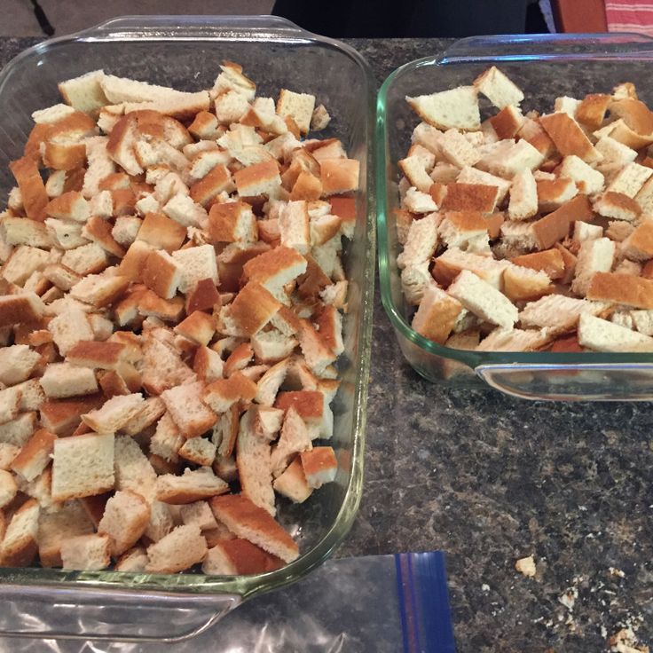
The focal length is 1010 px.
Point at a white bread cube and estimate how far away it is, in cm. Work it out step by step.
Pixel: (255, 465)
Endpoints: (245, 413), (271, 514)
Apparent size = √((271 - 245)² + (514 - 413)²) = 104 px
Actual size ≈ 5.6 cm
Depth = focal length × actual size / apparent size = 1010 × 5.6 / 104 = 54.4 cm
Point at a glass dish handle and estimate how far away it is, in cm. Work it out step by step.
Pixel: (193, 28)
Endpoints: (50, 41), (309, 32)
Apparent size = √((309 - 50)² + (41 - 32)²) = 259 px
Actual size ≈ 18.0 cm
Depth = focal length × actual size / apparent size = 1010 × 18.0 / 259 = 70.2 cm
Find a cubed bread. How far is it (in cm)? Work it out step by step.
Pixel: (254, 525)
Endpoints: (214, 498), (297, 555)
Apparent size = √((297 - 214)² + (555 - 498)²) = 101 px
Actual size ≈ 5.1 cm
Depth = focal length × actual size / apparent size = 1010 × 5.1 / 101 = 51.0 cm
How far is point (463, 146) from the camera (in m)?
0.639
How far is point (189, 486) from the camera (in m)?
0.524
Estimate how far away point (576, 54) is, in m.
0.680
